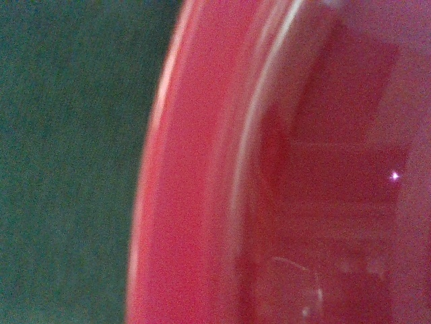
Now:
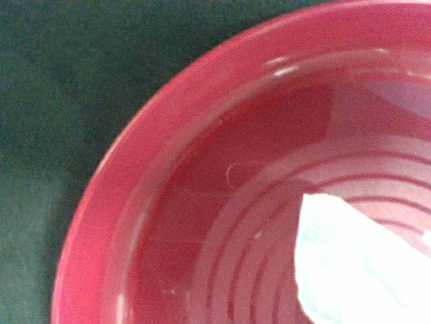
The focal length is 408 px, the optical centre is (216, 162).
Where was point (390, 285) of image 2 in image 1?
out of view
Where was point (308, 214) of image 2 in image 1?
out of view
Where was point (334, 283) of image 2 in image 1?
out of view
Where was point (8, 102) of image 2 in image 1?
out of view
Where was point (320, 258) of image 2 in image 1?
out of view
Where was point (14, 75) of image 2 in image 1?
out of view
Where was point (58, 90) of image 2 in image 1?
out of view
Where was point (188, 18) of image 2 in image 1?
out of view
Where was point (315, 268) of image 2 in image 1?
out of view
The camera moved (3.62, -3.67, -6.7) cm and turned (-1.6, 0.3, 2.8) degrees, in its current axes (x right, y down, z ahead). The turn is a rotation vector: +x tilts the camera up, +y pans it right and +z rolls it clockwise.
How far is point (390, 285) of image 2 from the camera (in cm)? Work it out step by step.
Match in image 1: out of view, so can't triangulate
Depth by eye ≈ 12.4 cm
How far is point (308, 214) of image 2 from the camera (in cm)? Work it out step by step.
Match in image 1: out of view, so can't triangulate
Depth by eye ≈ 12.9 cm
